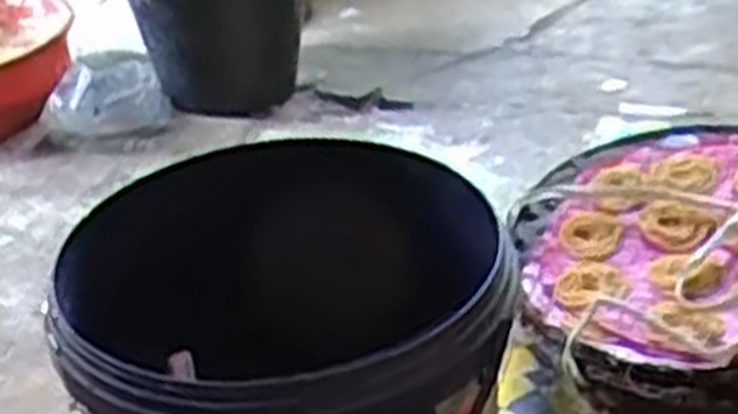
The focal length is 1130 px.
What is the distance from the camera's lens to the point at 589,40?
1.789 metres

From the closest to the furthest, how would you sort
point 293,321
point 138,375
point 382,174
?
point 138,375 → point 382,174 → point 293,321

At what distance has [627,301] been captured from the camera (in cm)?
108.7

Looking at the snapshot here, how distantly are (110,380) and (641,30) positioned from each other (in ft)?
4.370

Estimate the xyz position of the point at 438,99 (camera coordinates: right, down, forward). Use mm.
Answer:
(102, -159, 1686)

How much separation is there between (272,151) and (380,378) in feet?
0.947

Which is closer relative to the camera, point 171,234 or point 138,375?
point 138,375

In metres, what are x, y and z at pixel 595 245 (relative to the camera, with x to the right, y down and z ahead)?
(0.238, 0.041, 1.200)

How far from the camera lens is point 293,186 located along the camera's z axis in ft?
2.950

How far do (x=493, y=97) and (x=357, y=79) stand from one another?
21.7 cm

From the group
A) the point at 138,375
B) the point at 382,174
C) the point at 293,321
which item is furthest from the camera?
the point at 293,321

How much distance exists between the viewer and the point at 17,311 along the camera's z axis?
133.7 cm

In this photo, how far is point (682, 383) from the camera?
3.349ft

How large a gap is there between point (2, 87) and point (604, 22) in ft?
3.079

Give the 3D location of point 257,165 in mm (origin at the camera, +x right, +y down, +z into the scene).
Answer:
(-88, -33, 883)

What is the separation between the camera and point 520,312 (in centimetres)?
112.8

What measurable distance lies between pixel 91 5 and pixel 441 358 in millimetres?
1835

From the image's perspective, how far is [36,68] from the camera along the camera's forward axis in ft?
5.561

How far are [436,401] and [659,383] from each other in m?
0.420

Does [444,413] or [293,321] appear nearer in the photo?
[444,413]

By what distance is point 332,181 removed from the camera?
2.903 ft

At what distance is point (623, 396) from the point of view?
1035 mm
